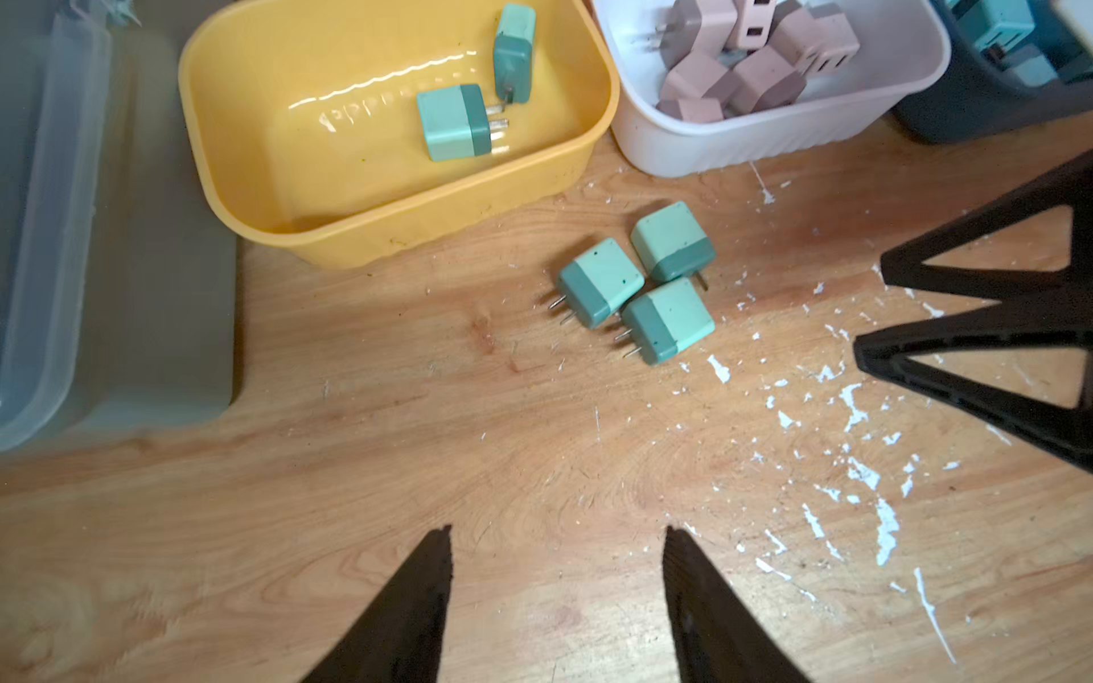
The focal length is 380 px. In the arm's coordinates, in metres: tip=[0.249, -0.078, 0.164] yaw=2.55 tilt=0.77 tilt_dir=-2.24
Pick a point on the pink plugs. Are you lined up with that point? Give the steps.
Pink plugs: at (764, 78)
Spot straight below the gripper: (536, 491)
Offset right in the picture ~ 0.172 m
Offset up in the picture ~ 0.279 m
Picture right, in the arm's axes = (cos(yaw), sin(yaw)) = (cos(2.55), sin(2.55)) = (-0.830, 0.558)
Picture up, in the arm's axes = (-sin(yaw), cos(yaw)) = (-0.558, -0.830)
Move = offset right * picture right + offset up * picture up = 0.172 * (-0.830, 0.558) + 0.279 * (-0.558, -0.830) = (-0.298, -0.136) m
New position = tip + move = (0.249, -0.078) + (-0.298, -0.136) = (-0.049, -0.214) m
Distance to move = sqrt((-0.298)**2 + (-0.136)**2) = 0.328 m
Lined up (within 0.02 m)? 0.328 >= 0.02, so no
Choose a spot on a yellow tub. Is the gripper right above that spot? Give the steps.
Yellow tub: at (331, 160)
Spot straight below the gripper: (536, 491)
Offset right in the picture ~ -0.153 m
Offset up in the picture ~ 0.215 m
Picture right, in the arm's axes = (cos(yaw), sin(yaw)) = (cos(2.55), sin(2.55)) = (-0.830, 0.558)
Picture up, in the arm's axes = (-sin(yaw), cos(yaw)) = (-0.558, -0.830)
Move = offset right * picture right + offset up * picture up = -0.153 * (-0.830, 0.558) + 0.215 * (-0.558, -0.830) = (0.007, -0.264) m
New position = tip + move = (0.249, -0.078) + (0.007, -0.264) = (0.256, -0.342) m
Distance to move = sqrt(0.007**2 + (-0.264)**2) = 0.264 m
Lined up (within 0.02 m)? 0.264 >= 0.02, so no
